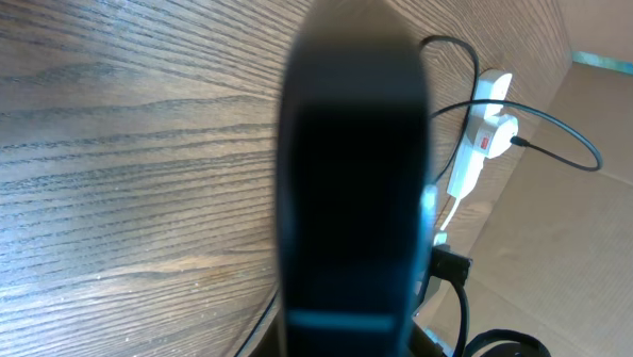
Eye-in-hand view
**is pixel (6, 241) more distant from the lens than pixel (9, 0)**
Yes.

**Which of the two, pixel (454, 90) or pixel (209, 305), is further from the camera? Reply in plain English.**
That would be pixel (454, 90).

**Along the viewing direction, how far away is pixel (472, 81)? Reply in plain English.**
Its depth is about 45.1 cm.

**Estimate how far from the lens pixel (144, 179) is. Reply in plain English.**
It's 19.6 cm away.

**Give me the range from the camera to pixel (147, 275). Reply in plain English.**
I'd say 22.7 cm.

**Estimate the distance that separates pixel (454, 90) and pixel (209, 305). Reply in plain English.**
The distance is about 36.3 cm.

